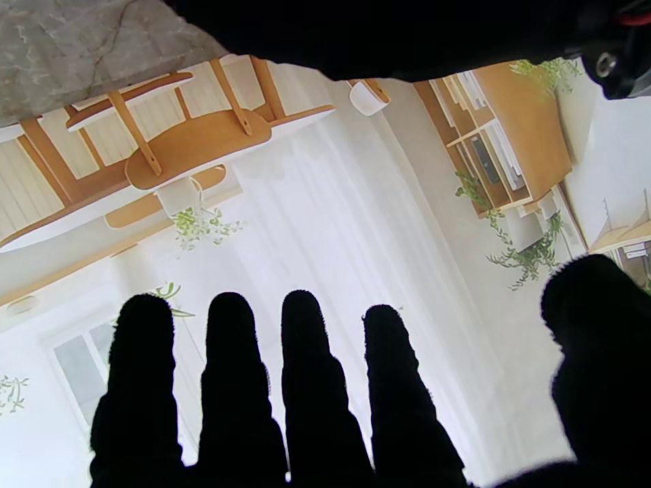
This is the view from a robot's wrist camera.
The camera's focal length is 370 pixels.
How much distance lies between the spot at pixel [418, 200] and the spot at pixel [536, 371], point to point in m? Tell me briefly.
~0.302 metres
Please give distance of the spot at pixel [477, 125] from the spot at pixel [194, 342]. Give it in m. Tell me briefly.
Best guess: 0.489 metres.
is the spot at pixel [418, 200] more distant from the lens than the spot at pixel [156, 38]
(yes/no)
yes
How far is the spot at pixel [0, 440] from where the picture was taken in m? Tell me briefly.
Roughly 0.397 metres from the viewpoint.
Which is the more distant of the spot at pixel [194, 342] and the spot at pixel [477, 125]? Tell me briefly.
The spot at pixel [477, 125], I'd say.
